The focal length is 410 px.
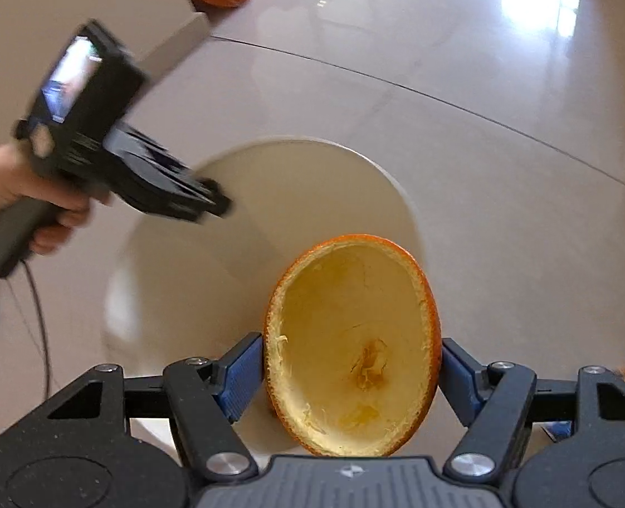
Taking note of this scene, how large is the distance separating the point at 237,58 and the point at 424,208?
0.576 metres

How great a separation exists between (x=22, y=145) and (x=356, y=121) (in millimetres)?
549

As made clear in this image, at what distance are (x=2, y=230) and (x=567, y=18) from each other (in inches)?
39.84

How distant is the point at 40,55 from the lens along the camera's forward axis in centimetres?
64.3

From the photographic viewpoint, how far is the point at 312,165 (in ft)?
1.038

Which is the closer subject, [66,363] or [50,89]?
[50,89]

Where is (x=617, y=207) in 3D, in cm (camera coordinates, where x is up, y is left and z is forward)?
(6.6, -43.6, 47.7)

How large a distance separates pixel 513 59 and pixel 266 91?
480mm

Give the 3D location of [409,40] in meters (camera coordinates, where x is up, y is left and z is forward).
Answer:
(0.428, -0.186, 0.736)

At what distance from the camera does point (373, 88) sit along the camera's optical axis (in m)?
0.693

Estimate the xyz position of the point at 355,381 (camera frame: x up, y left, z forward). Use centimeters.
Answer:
(-4.0, -1.3, 12.7)

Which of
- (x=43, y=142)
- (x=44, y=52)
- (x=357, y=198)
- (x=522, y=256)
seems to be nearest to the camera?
(x=43, y=142)

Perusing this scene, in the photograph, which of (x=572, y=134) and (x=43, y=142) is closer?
(x=43, y=142)

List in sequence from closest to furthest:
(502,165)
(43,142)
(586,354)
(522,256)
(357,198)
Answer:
(43,142) < (357,198) < (586,354) < (522,256) < (502,165)

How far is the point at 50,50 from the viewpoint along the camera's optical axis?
654 millimetres

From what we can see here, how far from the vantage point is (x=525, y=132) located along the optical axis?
1.878 feet

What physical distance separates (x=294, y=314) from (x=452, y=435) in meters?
0.381

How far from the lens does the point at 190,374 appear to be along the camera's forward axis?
9.1 cm

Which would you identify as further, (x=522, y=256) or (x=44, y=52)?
(x=44, y=52)

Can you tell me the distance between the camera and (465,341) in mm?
466

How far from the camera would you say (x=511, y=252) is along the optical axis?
497 millimetres

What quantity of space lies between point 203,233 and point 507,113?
51.9 cm

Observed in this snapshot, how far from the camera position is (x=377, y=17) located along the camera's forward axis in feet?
2.621
